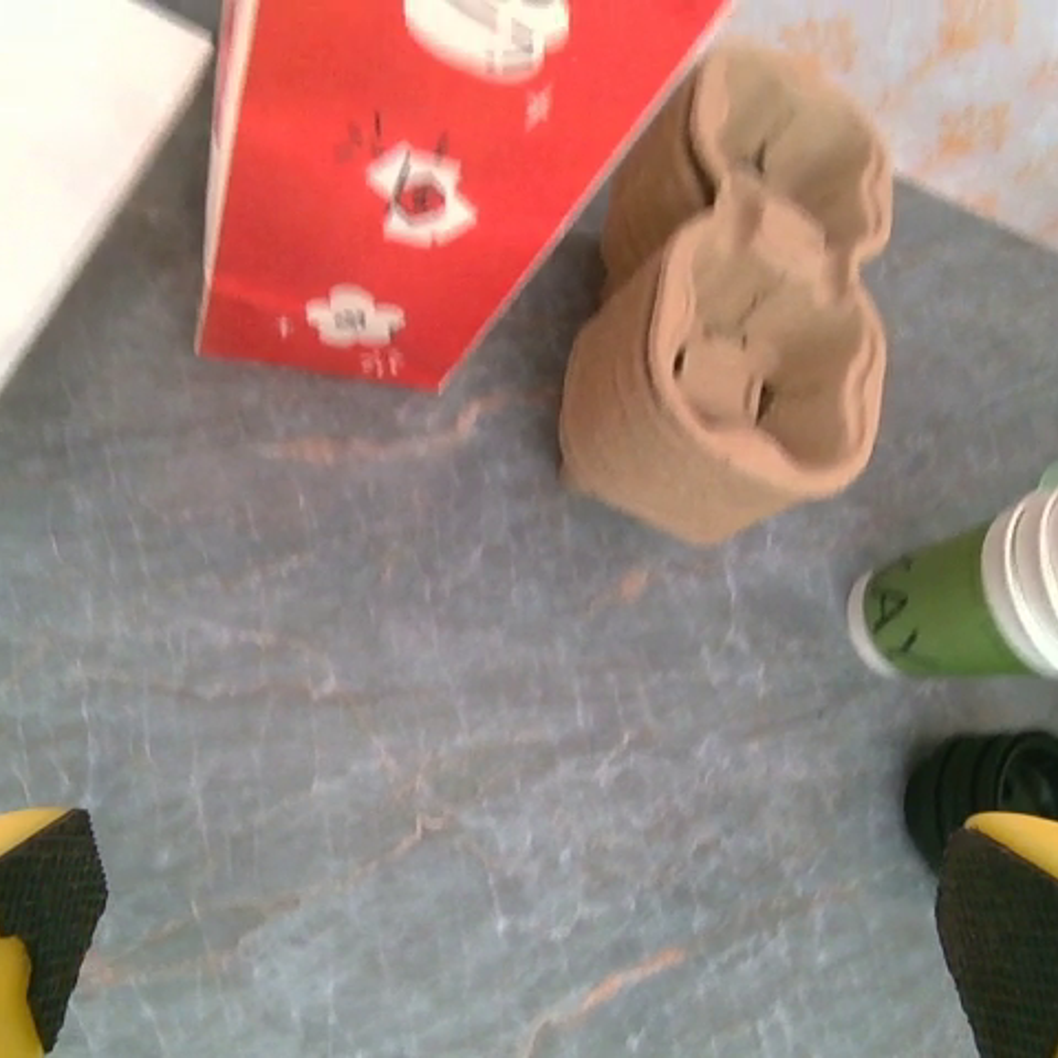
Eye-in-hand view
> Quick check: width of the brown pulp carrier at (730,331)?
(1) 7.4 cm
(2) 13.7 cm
(2) 13.7 cm
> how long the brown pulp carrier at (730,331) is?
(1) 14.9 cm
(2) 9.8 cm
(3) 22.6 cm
(3) 22.6 cm
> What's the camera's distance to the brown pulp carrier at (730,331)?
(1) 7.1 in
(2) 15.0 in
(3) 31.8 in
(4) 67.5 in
(2) 15.0 in
